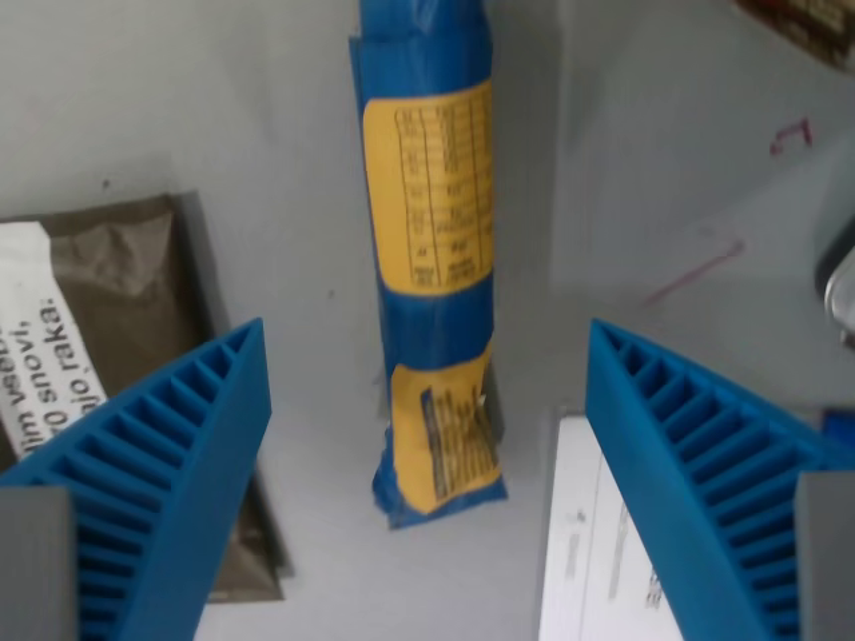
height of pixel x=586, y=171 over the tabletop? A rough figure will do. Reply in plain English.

Pixel x=586, y=171 is 0 cm above the tabletop.

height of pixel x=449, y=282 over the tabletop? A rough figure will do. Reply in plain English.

Relative to the tabletop, the height of pixel x=449, y=282 is 3 cm.

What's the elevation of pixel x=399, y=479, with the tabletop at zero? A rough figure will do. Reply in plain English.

Relative to the tabletop, the height of pixel x=399, y=479 is 3 cm.

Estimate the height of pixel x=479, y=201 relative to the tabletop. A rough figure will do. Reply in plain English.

Relative to the tabletop, the height of pixel x=479, y=201 is 3 cm.

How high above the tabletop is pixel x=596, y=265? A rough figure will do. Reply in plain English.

Relative to the tabletop, the height of pixel x=596, y=265 is 0 cm.

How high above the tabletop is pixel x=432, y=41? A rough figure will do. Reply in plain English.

Pixel x=432, y=41 is 3 cm above the tabletop.

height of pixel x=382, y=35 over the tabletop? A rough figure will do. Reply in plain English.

Measured up from the tabletop, pixel x=382, y=35 is at 3 cm.

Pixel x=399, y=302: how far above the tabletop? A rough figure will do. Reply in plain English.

Relative to the tabletop, the height of pixel x=399, y=302 is 3 cm.

